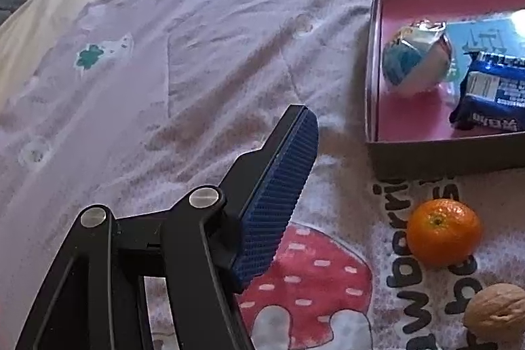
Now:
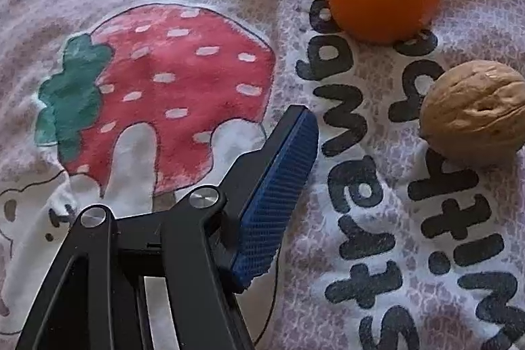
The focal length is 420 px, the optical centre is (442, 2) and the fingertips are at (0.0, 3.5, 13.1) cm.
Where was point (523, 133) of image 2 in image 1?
out of view
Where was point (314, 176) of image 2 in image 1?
[398, 344]
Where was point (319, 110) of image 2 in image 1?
[401, 307]
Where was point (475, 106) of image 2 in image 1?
[497, 314]
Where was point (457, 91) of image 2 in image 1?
[487, 305]
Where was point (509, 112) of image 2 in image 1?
[516, 317]
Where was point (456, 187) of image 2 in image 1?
out of view
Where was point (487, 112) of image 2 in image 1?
[503, 317]
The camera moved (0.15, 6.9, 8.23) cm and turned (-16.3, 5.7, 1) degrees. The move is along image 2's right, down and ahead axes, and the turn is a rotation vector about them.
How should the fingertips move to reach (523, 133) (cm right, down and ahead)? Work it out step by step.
Same point in image 1: out of view, so can't triangulate
Depth by eye ≈ 11.7 cm
Right of the camera ≈ 2.4 cm
Down from the camera ≈ 3.8 cm
Offset = (right, down, depth) - fingertips = (2.4, 3.8, 11.7) - (0.0, 3.5, 13.1) = (2.4, 0.3, -1.4) cm
Between the fingers? maybe
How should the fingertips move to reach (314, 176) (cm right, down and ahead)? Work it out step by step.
Same point in image 1: (398, 344)
Lens distortion: significant, but it mostly cancels in the depth
Without the rotation = (398, 344) rotated by (16.3, -5.7, -1) degrees = (370, 183)
Disparity in x = 370 - 314 = 56 px
Pixels from centre = 370 - 442 = -72 px
Depth = (focal length * move right - pixels from centre * move ahead) / disparity = (420 * 0.15 - (-72) * 8.23) / 56 = (63 - (-592.56)) / 56 = 655.56 / 56 = 11.7 cm
Right of the camera ≈ -3.9 cm
Down from the camera ≈ 5.3 cm
Offset = (right, down, depth) - fingertips = (-3.9, 5.3, 11.7) - (0.0, 3.5, 13.1) = (-3.9, 1.8, -1.4) cm
Between the fingers? maybe
